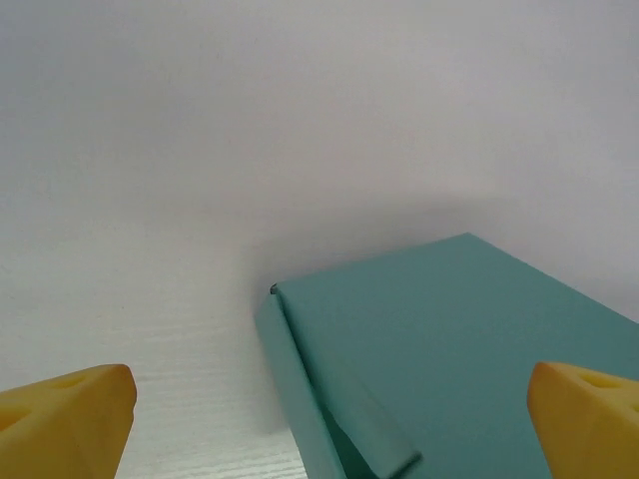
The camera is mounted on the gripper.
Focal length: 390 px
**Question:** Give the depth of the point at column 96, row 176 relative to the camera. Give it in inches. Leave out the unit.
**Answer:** 7.5

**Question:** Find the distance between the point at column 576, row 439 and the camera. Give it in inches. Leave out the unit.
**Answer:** 3.0

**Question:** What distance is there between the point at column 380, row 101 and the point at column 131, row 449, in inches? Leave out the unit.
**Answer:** 10.1

